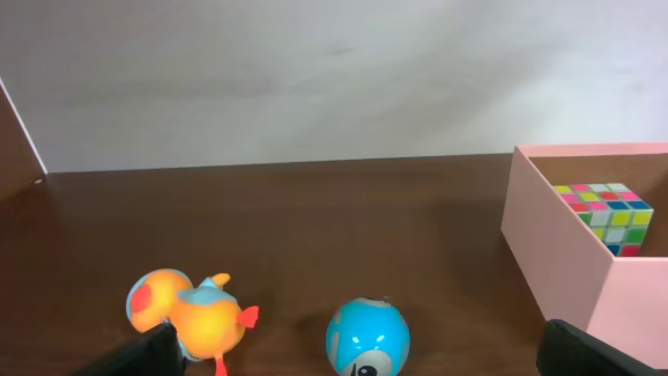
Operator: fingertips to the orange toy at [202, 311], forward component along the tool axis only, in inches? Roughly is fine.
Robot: 6 inches
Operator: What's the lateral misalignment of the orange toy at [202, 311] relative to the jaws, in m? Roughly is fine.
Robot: left 0.12 meters
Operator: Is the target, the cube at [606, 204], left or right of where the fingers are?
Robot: right
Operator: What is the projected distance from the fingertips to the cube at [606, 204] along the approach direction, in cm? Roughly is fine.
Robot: 25 centimeters
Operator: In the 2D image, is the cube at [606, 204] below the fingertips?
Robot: no
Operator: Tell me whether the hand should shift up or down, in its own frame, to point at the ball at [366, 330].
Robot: down
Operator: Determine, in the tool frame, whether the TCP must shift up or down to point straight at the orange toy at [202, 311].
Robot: down
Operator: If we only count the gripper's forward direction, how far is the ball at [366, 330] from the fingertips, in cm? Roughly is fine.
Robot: 11 centimeters
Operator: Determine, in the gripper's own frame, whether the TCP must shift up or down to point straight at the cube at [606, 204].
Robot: down
